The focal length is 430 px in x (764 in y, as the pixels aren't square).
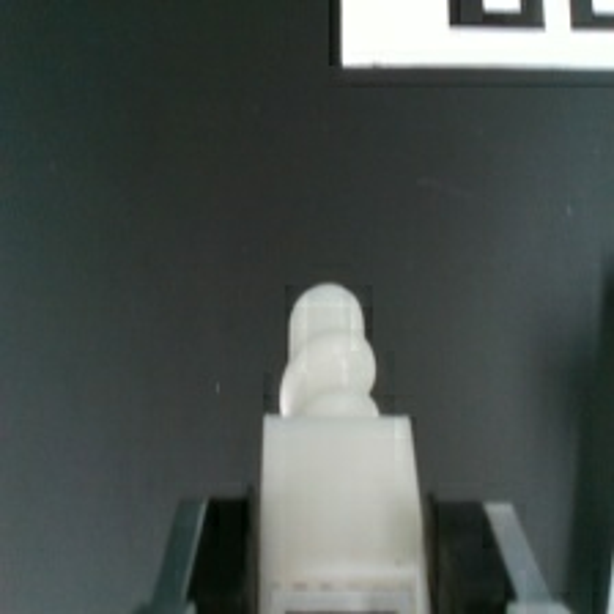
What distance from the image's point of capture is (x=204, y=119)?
0.206 meters

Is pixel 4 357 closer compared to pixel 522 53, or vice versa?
pixel 4 357

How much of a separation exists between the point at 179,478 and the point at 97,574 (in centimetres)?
4.0

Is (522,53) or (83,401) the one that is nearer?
(83,401)

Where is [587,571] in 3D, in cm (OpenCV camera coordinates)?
(12.1, 6.7, 19.0)

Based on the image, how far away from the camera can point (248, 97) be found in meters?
0.208

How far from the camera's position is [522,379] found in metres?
0.198

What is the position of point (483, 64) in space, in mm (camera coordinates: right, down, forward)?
(84, -65, 212)

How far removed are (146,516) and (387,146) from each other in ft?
0.474

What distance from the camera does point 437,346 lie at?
19.8cm

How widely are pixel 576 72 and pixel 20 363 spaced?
272mm

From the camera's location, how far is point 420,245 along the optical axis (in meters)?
0.203

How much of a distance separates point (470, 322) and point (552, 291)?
40mm

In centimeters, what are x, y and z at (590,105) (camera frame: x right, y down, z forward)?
(13.7, -5.4, 21.2)

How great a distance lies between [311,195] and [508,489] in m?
0.116

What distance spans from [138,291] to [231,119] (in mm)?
62

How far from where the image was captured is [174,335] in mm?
195

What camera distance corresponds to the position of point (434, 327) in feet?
0.653

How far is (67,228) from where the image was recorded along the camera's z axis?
0.199 metres

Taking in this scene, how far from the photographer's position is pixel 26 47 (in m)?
0.207
